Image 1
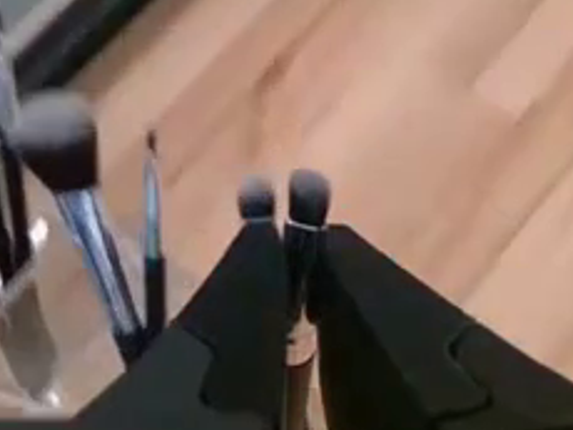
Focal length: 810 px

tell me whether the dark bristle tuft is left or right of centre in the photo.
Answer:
Left.
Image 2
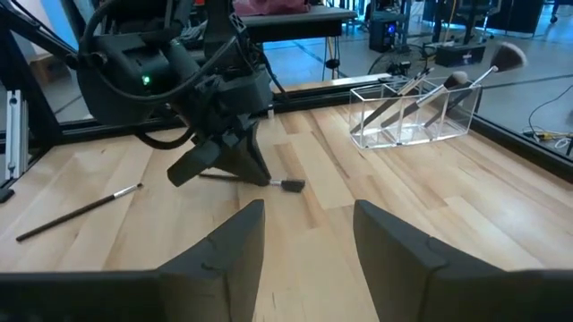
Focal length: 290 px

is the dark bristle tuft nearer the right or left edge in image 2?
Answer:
Right.
